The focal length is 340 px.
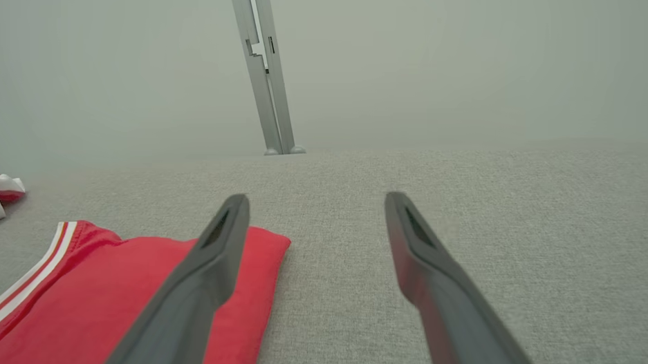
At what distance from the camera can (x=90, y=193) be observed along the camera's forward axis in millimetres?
464

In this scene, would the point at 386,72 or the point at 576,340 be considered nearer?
the point at 576,340

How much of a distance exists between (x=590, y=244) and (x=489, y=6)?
55.9cm

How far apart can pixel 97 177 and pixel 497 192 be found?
0.550 m

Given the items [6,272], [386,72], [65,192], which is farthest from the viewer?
[386,72]

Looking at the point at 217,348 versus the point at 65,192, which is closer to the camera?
the point at 217,348

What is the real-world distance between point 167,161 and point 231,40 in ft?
1.220

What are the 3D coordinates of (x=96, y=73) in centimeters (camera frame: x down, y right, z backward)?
(-26.7, -55.7, -79.8)

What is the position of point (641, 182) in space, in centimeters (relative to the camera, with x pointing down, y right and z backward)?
(0.1, 31.5, -34.7)

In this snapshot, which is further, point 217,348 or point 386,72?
point 386,72

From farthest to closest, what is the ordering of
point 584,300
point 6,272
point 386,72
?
point 386,72 > point 6,272 > point 584,300

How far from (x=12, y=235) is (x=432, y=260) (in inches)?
20.10

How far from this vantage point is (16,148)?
916mm

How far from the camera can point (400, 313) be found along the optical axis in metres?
0.239

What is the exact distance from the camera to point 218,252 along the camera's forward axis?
8.4 cm

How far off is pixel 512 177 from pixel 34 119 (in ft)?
3.659

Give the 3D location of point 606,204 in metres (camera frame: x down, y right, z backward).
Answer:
(0.021, 0.256, -0.318)

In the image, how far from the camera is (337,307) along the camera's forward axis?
0.814ft

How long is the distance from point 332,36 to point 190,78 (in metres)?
0.346

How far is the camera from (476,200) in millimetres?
340

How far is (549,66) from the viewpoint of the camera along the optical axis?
0.706 metres

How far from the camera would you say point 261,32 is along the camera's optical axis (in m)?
0.727

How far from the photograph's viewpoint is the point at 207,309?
7.7 centimetres
